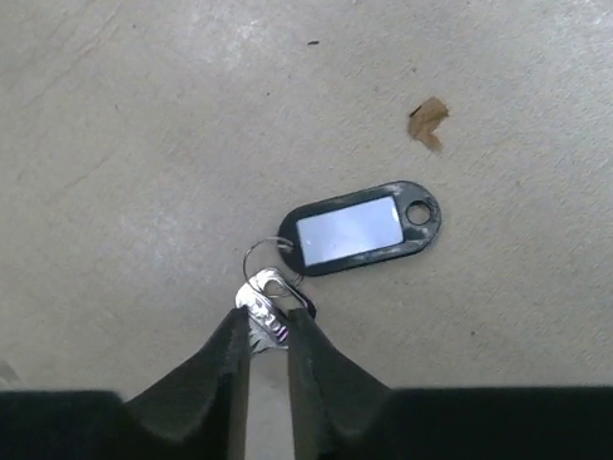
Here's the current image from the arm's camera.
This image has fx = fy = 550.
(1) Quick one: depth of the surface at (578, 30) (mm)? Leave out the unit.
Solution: 151
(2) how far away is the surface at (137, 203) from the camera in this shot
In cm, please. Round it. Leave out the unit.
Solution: 18
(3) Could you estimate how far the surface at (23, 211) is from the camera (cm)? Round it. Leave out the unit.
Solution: 18
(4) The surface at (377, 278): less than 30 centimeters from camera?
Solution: yes
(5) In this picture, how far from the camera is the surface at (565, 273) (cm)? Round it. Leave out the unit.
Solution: 16
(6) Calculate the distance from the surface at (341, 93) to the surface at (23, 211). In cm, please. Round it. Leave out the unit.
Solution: 12
